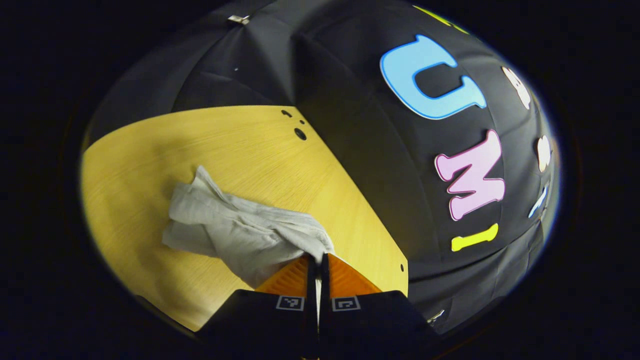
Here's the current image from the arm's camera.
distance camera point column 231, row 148 28.6 cm
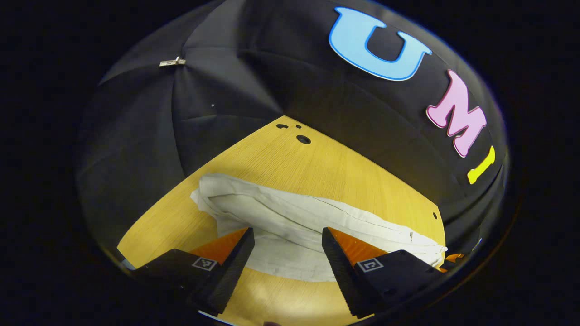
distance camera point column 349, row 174 42.2 cm
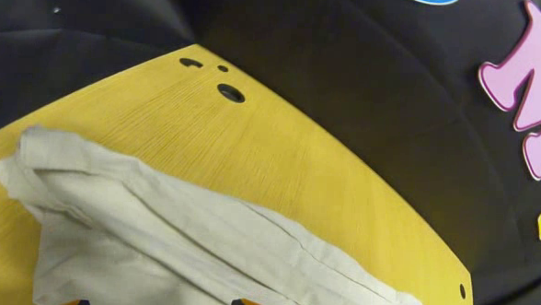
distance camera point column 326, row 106 61.0 cm
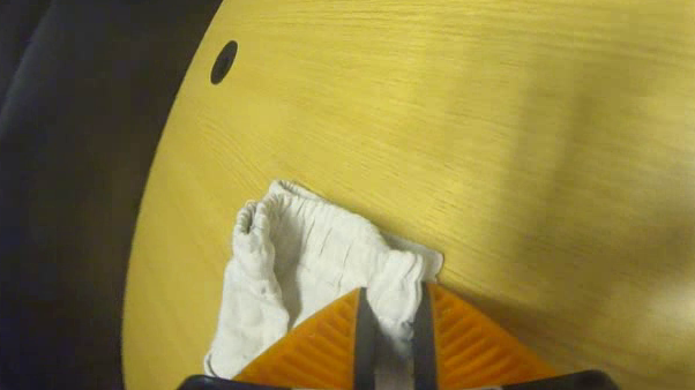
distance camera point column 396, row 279 13.3 cm
